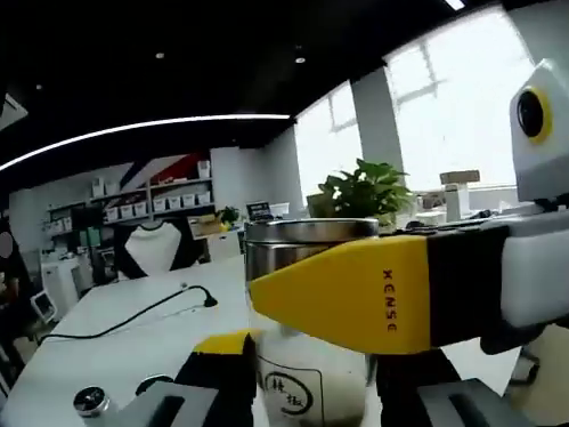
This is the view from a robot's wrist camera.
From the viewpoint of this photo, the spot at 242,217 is 3544 mm away.
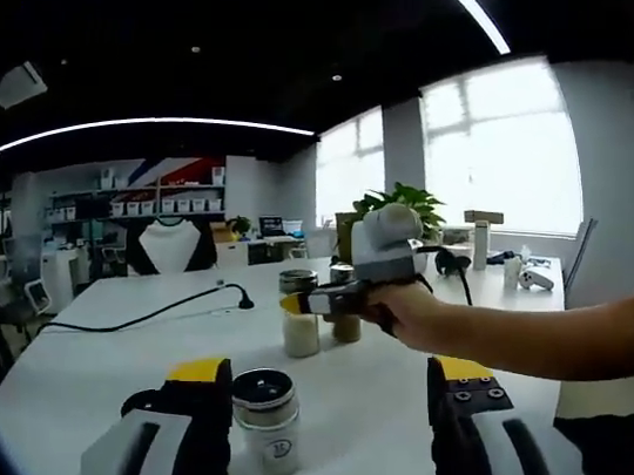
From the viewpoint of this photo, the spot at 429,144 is 2479 mm away.
